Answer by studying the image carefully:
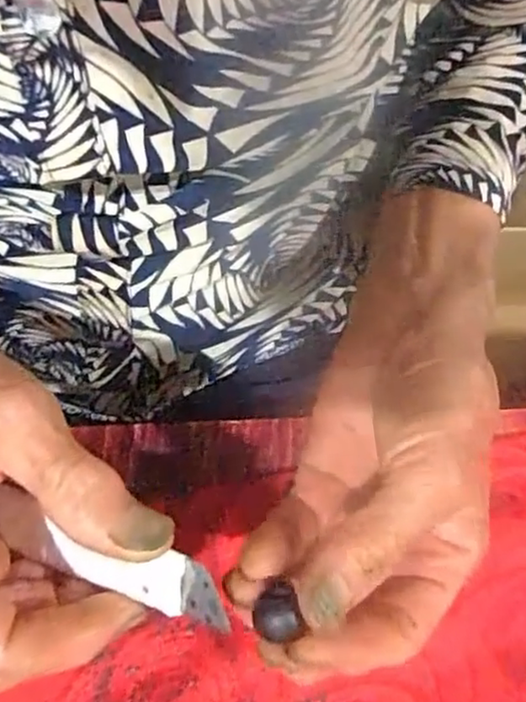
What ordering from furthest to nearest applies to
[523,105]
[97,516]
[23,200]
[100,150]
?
1. [523,105]
2. [23,200]
3. [100,150]
4. [97,516]

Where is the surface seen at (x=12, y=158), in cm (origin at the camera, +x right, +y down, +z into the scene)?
(-8.4, -6.5, 21.9)

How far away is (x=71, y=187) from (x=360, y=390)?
0.469ft

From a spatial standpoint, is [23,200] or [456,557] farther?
[23,200]

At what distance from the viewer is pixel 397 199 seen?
0.280 metres

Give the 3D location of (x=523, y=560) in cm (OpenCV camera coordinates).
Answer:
(10.5, 8.5, 26.2)

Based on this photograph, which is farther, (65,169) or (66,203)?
(66,203)

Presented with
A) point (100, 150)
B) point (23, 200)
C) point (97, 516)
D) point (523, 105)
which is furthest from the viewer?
point (523, 105)

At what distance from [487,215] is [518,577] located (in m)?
0.148

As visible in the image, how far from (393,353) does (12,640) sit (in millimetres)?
146

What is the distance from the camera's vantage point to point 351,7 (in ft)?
0.733

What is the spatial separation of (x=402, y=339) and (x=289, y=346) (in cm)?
13.6

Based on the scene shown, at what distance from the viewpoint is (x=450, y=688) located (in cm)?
25.1

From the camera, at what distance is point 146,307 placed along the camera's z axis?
0.296 meters

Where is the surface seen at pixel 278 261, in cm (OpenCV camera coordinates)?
(0.8, -4.2, 30.5)

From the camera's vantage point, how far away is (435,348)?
21.9 centimetres

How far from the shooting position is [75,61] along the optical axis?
208 mm

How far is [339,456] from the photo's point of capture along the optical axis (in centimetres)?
24.1

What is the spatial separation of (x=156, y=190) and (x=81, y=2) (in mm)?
88

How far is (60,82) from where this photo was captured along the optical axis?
0.691 ft

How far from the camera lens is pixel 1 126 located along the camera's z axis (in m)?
0.211

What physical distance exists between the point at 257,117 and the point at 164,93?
0.040 m

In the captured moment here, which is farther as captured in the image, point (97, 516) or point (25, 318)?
point (25, 318)
